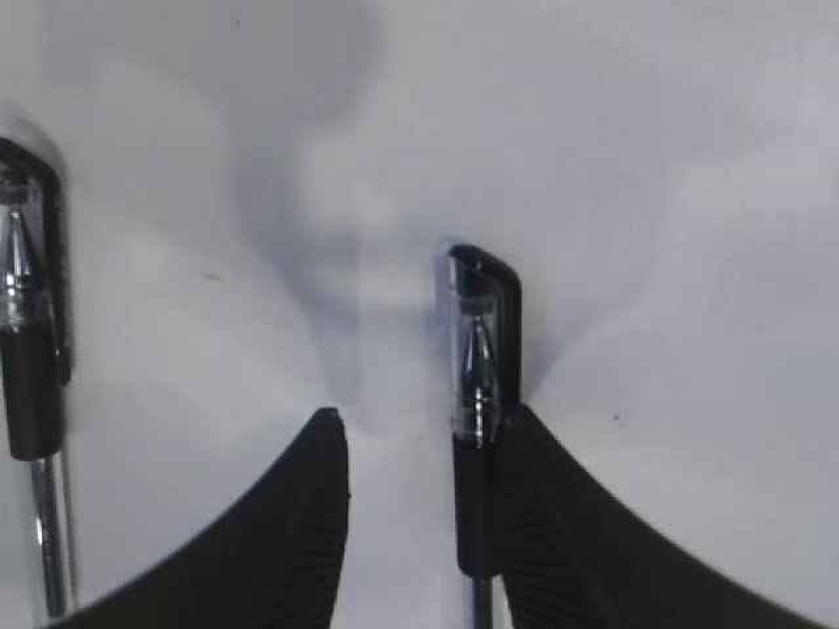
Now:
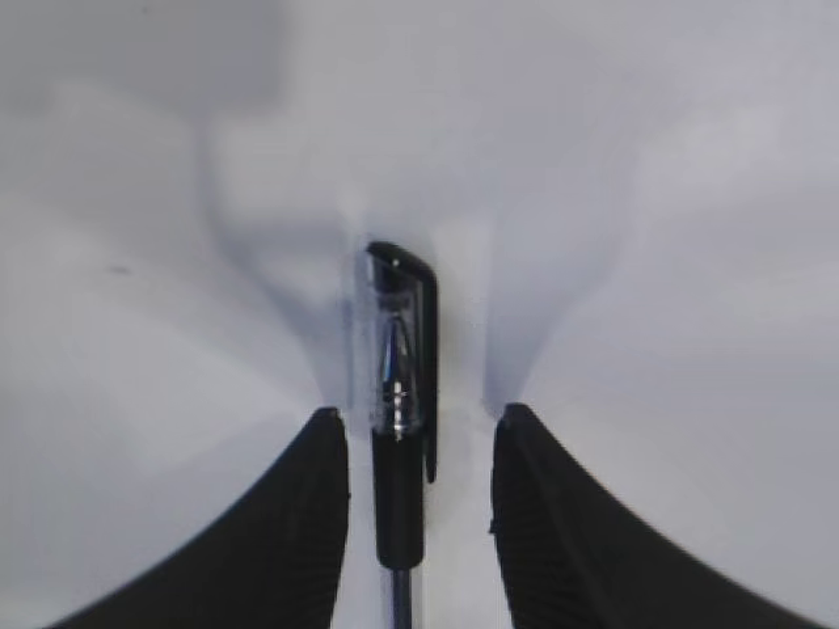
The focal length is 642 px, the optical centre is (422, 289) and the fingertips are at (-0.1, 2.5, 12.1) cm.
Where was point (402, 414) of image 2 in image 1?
[484, 420]
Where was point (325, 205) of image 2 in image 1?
[406, 210]
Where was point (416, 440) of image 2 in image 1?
[497, 447]
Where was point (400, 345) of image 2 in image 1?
[482, 349]
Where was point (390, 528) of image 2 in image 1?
[471, 536]
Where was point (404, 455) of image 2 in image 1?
[484, 461]
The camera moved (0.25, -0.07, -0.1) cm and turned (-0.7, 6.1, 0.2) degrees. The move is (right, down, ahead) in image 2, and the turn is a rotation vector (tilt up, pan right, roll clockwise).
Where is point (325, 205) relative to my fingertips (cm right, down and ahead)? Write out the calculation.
Match in image 1: (406, 210)
Lens distortion: small
Corrected for the turn = (406, 210) rotated by (0.7, -6.1, -0.2) degrees = (337, 201)
Disparity in x = 337 - 325 = 12 px
Pixels from centre = 337 - 422 = -85 px
Depth = (focal length × move right - pixels from centre × move ahead) / disparity = (642 × 0.25 - (-85) × (-0.1)) / 12 = (160.5 - 8.5) / 12 = 152 / 12 = 12.7 cm
Right of the camera = (x - centre x) × depth / focal length = (325 - 422) × 12.7 / 642 = -1.9 cm
Down from the camera = (y - centre y) × depth / focal length = (205 - 289) × 12.7 / 642 = -1.7 cm
Offset = (right, down, depth) - fingertips = (-1.9, -1.7, 12.7) - (-0.1, 2.5, 12.1) = (-1.8, -4.2, 0.6) cm
Between the fingers? no
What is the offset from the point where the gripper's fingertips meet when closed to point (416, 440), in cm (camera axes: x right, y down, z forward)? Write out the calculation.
Match in image 1: (497, 447)
Lens distortion: small
Corrected for the turn = (497, 447) rotated by (0.7, -6.1, -0.2) degrees = (429, 438)
Disparity in x = 429 - 416 = 13 px
Pixels from centre = 429 - 422 = 7 px
Depth = (focal length × move right - pixels from centre × move ahead) / disparity = (642 × 0.25 - 7 × (-0.1)) / 13 = (160.5 - (-0.7)) / 13 = 161.2 / 13 = 12.4 cm
Right of the camera = (x - centre x) × depth / focal length = (416 - 422) × 12.4 / 642 = -0.1 cm
Down from the camera = (y - centre y) × depth / focal length = (440 - 289) × 12.4 / 642 = 2.9 cm
Offset = (right, down, depth) - fingertips = (-0.1, 2.9, 12.4) - (-0.1, 2.5, 12.1) = (0.0, 0.4, 0.3) cm
Between the fingers? yes
